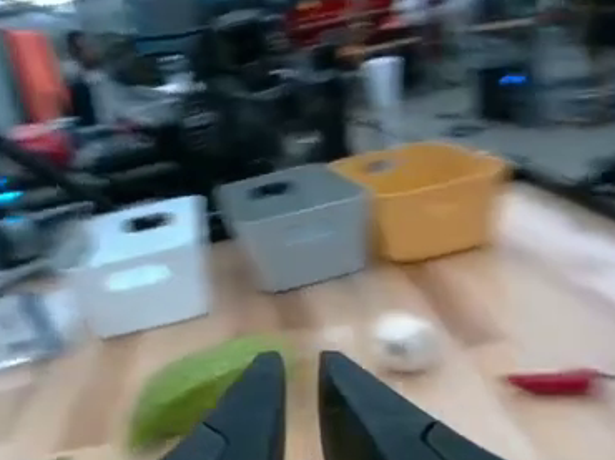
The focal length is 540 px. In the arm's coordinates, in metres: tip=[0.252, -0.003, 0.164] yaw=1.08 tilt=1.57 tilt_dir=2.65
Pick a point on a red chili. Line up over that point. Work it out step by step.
Red chili: at (572, 381)
Spot straight below the gripper: below the picture
Error right in the picture ≈ 0.161 m
Error up in the picture ≈ 0.190 m
Picture right, in the arm's axes = (cos(yaw), sin(yaw)) = (cos(1.08), sin(1.08)) = (0.471, 0.882)
Picture up, in the arm's axes = (-sin(yaw), cos(yaw)) = (-0.882, 0.471)
Move = error right × picture right + error up × picture up = 0.161 × (0.471, 0.882) + 0.190 × (-0.882, 0.471) = (-0.092, 0.231) m
Goal = tip + move = (0.252, -0.003) + (-0.092, 0.231) = (0.160, 0.228) m
Length of the move = √((-0.092)² + 0.231²) = 0.249 m
Lined up before the move (within 0.02 m)? 0.249 ≥ 0.02, so no
